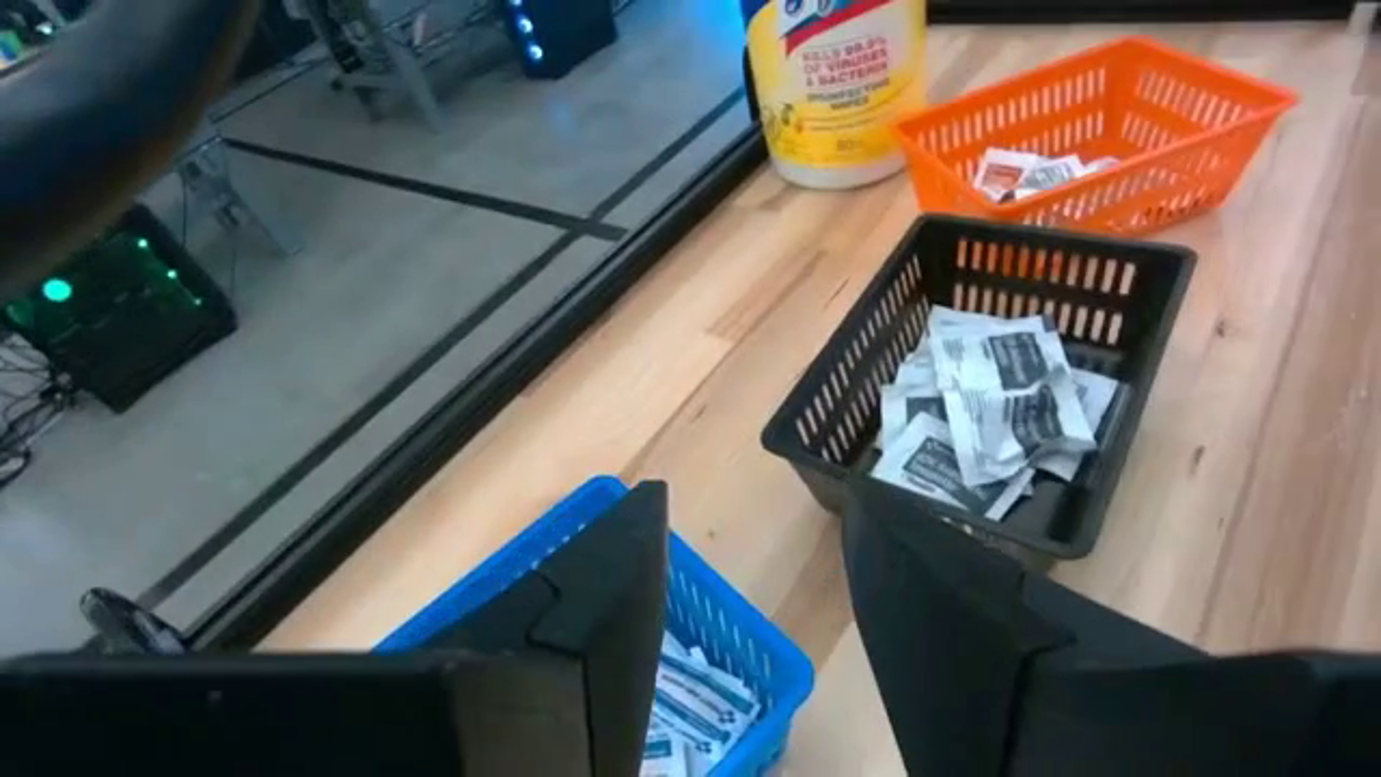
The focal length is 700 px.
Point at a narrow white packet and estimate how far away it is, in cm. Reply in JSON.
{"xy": [1095, 387], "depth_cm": 29.6}
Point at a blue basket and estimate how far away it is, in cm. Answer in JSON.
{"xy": [717, 622], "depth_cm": 22.0}
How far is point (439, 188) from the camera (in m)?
2.916
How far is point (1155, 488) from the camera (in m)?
0.267
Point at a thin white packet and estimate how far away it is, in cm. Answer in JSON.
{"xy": [918, 465], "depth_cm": 28.4}
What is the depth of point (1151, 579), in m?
0.244
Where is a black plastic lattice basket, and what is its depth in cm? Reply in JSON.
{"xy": [1008, 270], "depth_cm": 32.1}
